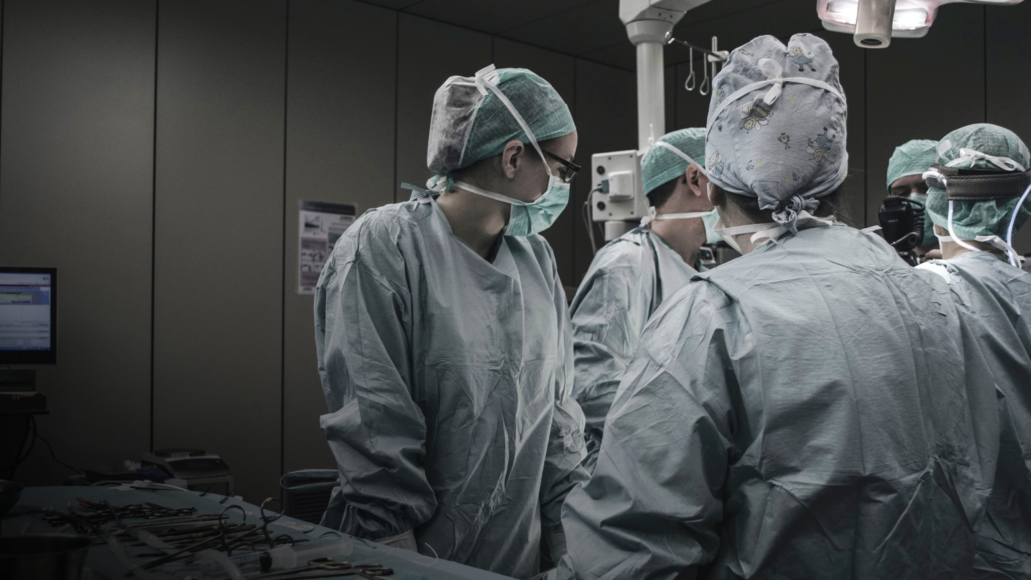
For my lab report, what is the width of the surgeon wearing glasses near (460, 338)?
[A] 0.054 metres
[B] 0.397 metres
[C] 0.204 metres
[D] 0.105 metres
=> [B] 0.397 metres
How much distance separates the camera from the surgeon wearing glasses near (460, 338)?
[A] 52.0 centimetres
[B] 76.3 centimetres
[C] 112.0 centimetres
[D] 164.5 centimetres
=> [D] 164.5 centimetres
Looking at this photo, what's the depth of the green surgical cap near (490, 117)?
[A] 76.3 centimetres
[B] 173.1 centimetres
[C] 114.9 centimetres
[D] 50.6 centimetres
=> [B] 173.1 centimetres
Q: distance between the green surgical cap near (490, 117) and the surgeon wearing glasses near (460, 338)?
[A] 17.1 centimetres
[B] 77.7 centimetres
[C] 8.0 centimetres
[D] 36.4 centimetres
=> [D] 36.4 centimetres
